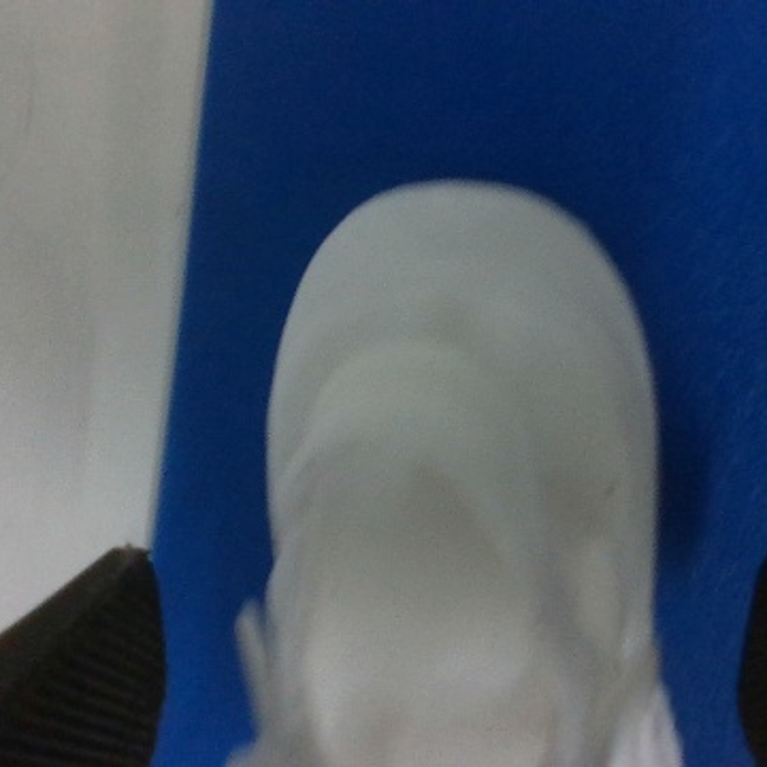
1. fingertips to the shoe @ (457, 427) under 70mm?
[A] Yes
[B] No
[A] Yes
